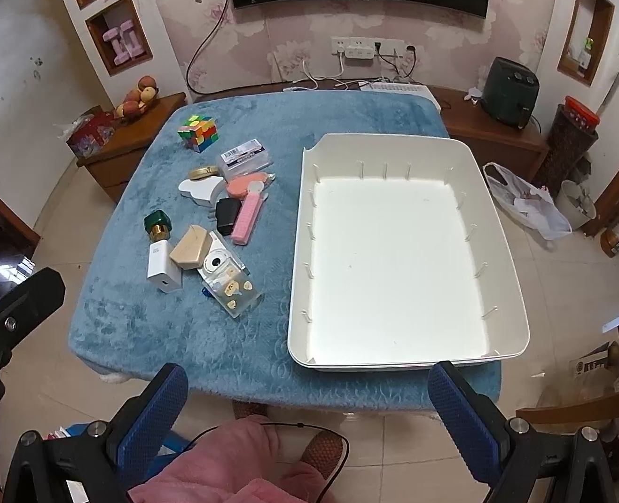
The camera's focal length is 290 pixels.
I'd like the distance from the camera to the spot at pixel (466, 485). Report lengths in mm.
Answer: 628 mm.
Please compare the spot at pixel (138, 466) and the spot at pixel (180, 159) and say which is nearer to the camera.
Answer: The spot at pixel (138, 466).
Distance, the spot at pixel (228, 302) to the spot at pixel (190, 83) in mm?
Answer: 1416 mm.
